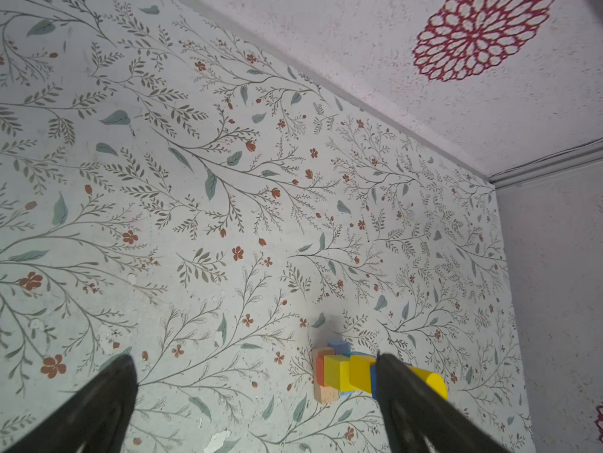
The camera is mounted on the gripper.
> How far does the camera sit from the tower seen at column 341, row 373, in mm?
308
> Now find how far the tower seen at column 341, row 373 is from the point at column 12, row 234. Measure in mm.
366
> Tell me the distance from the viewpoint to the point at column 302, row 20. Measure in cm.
43.1
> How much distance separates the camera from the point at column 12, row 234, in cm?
19.6
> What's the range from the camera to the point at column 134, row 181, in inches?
10.5
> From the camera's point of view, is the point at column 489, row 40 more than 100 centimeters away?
No
